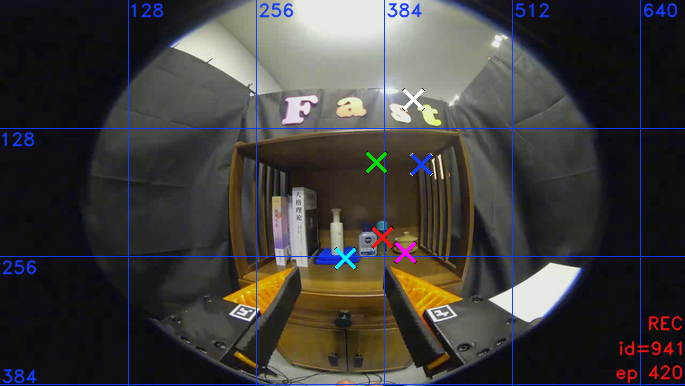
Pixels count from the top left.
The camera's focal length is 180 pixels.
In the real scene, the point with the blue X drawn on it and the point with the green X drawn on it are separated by 19.3 cm, point to point.
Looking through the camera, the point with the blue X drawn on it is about 63.3 cm away.
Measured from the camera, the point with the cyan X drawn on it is 51.9 cm away.
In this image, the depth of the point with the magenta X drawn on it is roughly 56.5 cm.
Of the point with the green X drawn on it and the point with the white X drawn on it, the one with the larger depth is the point with the white X drawn on it.
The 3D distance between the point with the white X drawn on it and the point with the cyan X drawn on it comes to 176.0 cm.
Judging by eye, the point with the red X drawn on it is 57.7 cm from the camera.
